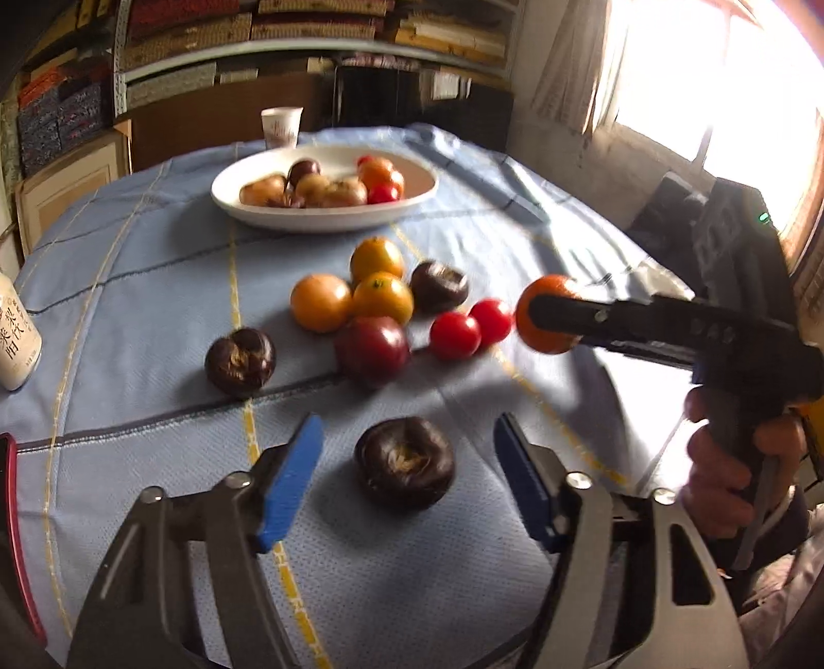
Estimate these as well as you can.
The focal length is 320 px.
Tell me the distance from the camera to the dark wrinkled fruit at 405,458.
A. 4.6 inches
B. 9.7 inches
A. 4.6 inches

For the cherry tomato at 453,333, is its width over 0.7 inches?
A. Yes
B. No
A. Yes

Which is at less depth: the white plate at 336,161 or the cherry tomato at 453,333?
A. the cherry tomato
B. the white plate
A. the cherry tomato

